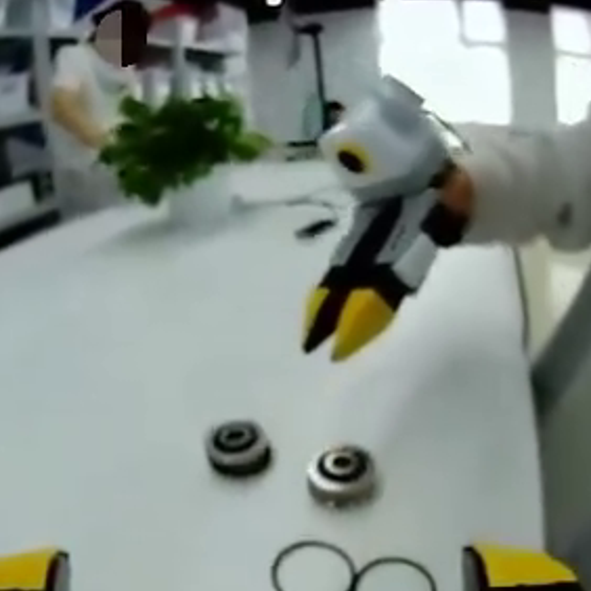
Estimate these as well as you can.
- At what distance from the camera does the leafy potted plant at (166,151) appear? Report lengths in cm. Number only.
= 80.3
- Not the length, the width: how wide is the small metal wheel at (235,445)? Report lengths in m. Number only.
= 0.042
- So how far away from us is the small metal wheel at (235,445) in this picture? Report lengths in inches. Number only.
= 11.1
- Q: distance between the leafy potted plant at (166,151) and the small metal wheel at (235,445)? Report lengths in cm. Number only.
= 70.4
